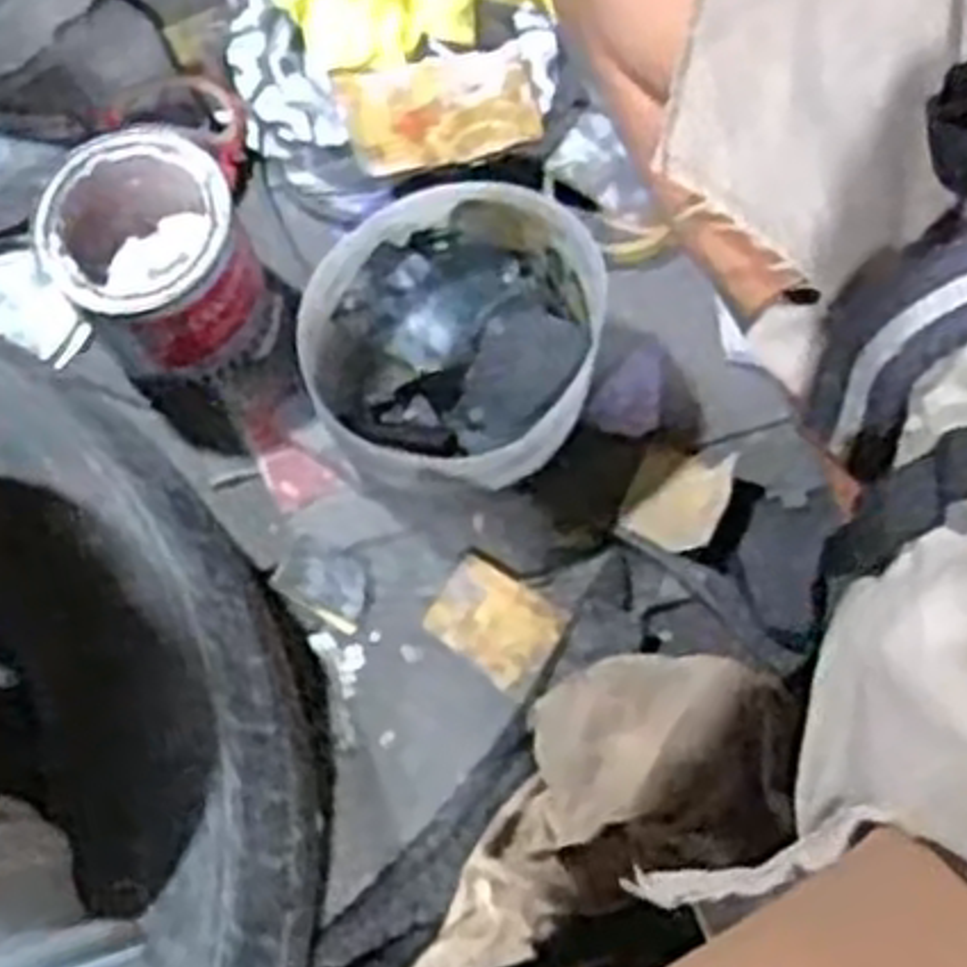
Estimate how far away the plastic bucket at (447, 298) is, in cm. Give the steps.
Endpoints: (437, 184), (437, 498)
Real span ≈ 17.7 cm
Span in pixels = 498 − 184 = 314 px
Focal length ≈ 1500 px
Depth = focal length × real span ÷ span in pixels = 1500 × 17.7 ÷ 314 = 84.6 cm
